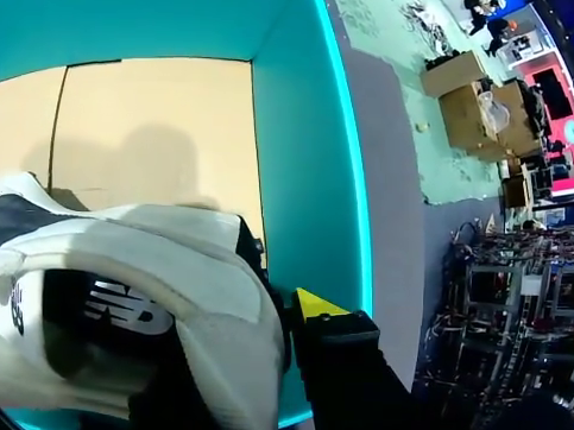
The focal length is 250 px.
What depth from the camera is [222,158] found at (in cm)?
22.8

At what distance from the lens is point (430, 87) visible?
170.2 centimetres

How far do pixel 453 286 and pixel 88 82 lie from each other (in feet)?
7.61

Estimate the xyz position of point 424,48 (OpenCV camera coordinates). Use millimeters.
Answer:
(1437, -1657, 1861)

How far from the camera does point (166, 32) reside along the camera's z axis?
16.4 centimetres

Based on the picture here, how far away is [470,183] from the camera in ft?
6.50

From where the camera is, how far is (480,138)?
155.5 centimetres

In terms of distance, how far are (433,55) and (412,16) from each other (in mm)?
547

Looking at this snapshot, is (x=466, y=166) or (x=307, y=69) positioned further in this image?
(x=466, y=166)

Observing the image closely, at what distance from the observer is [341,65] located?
0.12 metres

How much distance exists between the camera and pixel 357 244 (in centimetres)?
12.5

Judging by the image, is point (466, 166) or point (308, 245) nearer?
point (308, 245)

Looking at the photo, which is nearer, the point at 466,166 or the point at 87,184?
the point at 87,184

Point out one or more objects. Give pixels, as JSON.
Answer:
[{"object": "shoe", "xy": [114, 295]}]

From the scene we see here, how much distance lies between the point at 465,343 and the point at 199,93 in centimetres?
216.9

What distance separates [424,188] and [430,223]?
0.26 meters

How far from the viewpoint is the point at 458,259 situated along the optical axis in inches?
66.02

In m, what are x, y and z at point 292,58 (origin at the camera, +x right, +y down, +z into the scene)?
(0.006, -0.116, 0.162)
